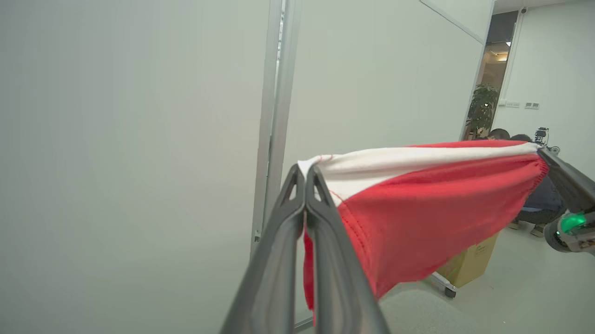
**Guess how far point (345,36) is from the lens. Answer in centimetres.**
Roughly 60.9 cm from the viewpoint.

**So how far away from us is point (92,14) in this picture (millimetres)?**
It's about 337 mm away.

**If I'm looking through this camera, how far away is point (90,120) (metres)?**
0.363 m, roughly.

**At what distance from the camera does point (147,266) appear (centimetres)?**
About 46.8 cm from the camera.

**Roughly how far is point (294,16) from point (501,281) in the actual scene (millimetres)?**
My estimate is 1761 mm.

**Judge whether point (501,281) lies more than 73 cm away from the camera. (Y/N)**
Y.

